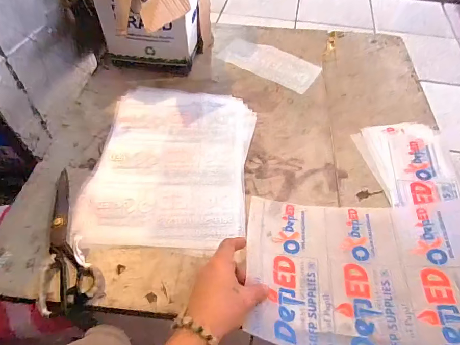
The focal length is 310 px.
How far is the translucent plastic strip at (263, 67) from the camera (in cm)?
78.5
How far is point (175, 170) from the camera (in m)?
0.58
